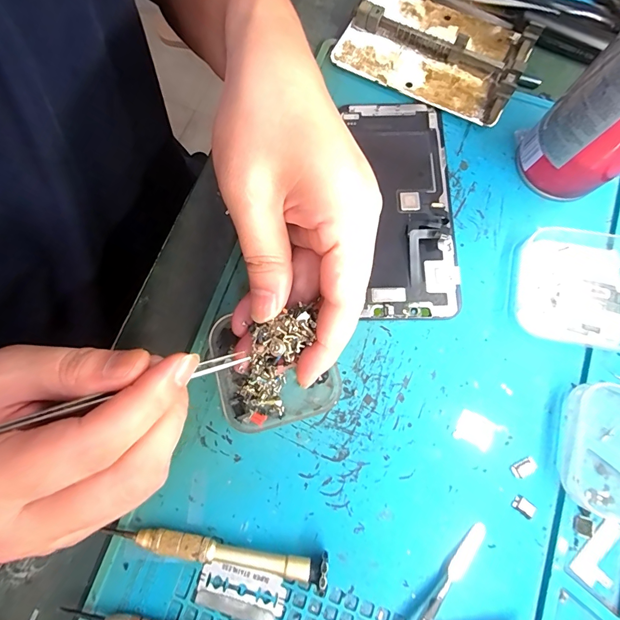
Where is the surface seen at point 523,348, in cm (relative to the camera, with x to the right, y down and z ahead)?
(11.8, 2.0, 21.3)

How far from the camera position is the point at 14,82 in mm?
168

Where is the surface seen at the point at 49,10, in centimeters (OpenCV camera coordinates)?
(-12.5, -14.4, 16.7)

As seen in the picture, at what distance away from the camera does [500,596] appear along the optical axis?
0.193m

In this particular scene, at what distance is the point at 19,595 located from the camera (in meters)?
0.189

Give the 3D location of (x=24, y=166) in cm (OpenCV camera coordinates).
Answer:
(-15.4, -7.8, 19.2)

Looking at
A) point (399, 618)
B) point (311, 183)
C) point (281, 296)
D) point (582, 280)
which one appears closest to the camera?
point (311, 183)

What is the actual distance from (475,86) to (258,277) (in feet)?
0.643

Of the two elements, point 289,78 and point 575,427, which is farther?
point 575,427

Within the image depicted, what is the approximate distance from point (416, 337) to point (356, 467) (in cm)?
7.7

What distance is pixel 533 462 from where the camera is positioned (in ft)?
0.663

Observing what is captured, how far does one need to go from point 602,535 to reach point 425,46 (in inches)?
11.75

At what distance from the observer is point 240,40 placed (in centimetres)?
15.1

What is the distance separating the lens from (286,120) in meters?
0.141

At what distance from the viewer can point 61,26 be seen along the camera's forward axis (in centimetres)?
17.6

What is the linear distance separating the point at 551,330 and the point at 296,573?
18.2 centimetres

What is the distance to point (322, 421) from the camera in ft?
0.680

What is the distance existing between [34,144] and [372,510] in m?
0.262

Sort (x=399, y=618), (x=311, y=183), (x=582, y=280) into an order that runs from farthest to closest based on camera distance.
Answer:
(x=582, y=280) > (x=399, y=618) > (x=311, y=183)

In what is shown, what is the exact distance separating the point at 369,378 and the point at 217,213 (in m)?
0.135

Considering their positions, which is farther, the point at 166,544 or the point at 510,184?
the point at 510,184

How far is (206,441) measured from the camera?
0.669ft
